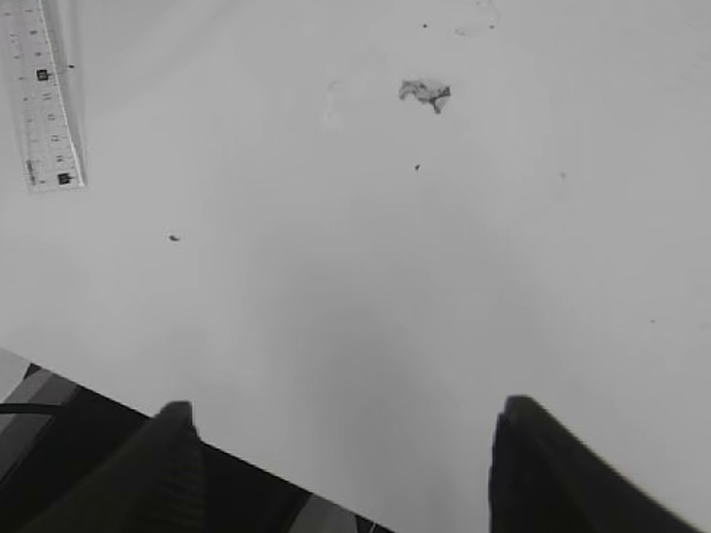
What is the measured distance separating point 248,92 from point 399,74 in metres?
0.073

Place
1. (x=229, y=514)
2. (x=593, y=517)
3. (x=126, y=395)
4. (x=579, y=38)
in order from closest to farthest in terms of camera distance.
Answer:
(x=593, y=517)
(x=579, y=38)
(x=126, y=395)
(x=229, y=514)

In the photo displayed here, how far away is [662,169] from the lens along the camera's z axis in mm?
334

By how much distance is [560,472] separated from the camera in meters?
0.090

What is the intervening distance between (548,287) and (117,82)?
231mm

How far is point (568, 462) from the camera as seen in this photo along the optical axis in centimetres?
9.4

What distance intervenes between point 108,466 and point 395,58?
0.917ft

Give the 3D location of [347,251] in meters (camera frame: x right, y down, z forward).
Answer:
(-0.004, -0.007, 0.348)

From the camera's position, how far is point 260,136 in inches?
13.65

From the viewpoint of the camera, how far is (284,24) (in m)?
0.342

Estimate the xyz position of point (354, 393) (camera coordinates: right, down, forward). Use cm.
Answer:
(0.0, 6.3, 35.2)

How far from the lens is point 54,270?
0.359 metres

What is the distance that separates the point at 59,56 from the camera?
34.8 centimetres

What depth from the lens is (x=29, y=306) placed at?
14.24 inches

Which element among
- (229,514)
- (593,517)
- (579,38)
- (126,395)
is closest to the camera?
(593,517)

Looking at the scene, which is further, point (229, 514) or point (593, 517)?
point (229, 514)

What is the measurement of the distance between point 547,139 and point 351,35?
0.104m

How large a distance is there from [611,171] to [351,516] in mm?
723

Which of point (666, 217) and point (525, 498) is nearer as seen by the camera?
point (525, 498)

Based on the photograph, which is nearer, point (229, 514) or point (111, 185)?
point (111, 185)

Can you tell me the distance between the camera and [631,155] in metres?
0.335

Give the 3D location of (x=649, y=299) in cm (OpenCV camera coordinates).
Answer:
(13.8, 1.5, 33.8)

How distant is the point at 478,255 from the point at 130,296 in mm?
173
